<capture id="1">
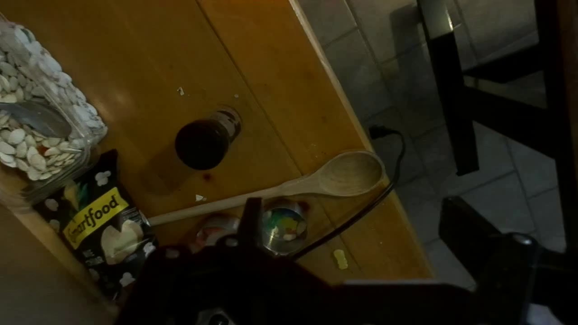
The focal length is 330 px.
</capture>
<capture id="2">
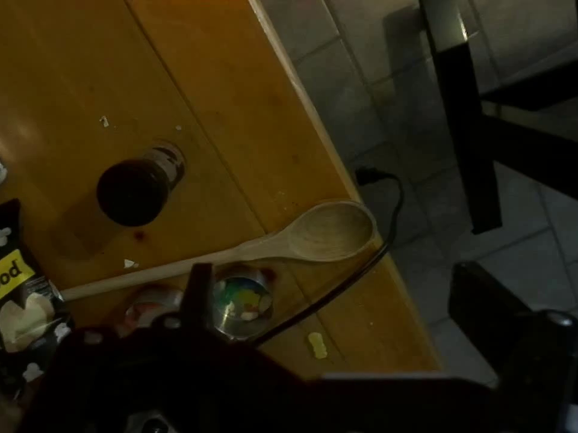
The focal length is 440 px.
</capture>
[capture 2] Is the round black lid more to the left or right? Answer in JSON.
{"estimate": "left"}
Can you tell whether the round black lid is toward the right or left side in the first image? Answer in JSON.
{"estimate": "left"}
